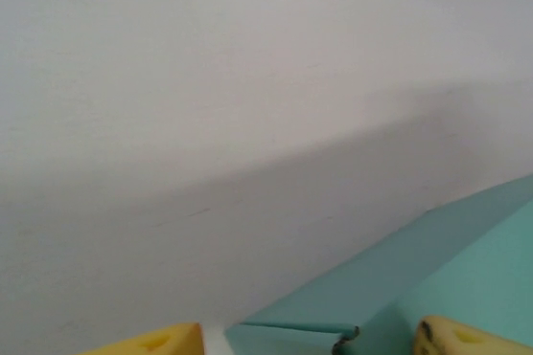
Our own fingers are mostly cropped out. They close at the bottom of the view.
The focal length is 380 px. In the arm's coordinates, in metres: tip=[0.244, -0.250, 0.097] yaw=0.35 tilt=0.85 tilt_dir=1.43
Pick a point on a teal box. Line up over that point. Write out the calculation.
Teal box: at (510, 260)
Spot straight below the gripper: (311, 340)
Error right in the picture ≈ 0.066 m
Error up in the picture ≈ 0.022 m
Picture right, in the arm's axes = (cos(yaw), sin(yaw)) = (cos(0.35), sin(0.35)) = (0.939, 0.343)
Picture up, in the arm's axes = (-sin(yaw), cos(yaw)) = (-0.343, 0.939)
Move = error right × picture right + error up × picture up = 0.066 × (0.939, 0.343) + 0.022 × (-0.343, 0.939) = (0.054, 0.043) m
New position = tip + move = (0.244, -0.250) + (0.054, 0.043) = (0.298, -0.207) m
Distance to move = √(0.054² + 0.043²) = 0.069 m
Lined up before moving (within 0.02 m)? 0.069 ≥ 0.02, so no
